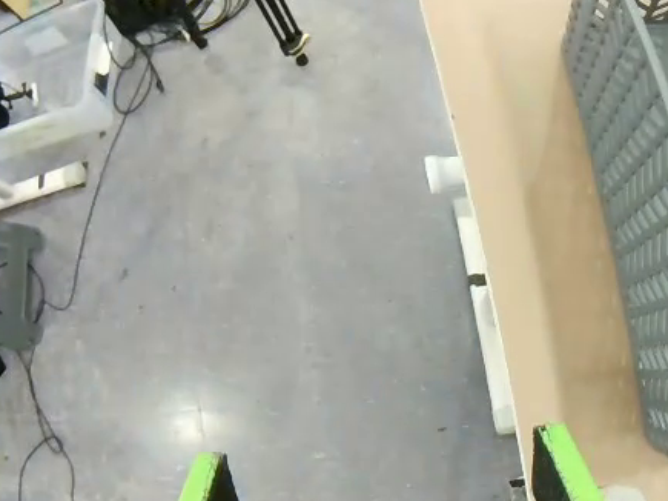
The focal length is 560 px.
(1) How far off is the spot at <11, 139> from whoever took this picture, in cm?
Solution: 140.5
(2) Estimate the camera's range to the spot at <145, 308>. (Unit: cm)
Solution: 130.5
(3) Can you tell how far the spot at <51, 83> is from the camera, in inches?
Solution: 59.8
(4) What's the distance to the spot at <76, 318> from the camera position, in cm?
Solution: 134.2
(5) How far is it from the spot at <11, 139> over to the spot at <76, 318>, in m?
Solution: 0.565
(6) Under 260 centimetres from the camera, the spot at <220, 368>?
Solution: Yes
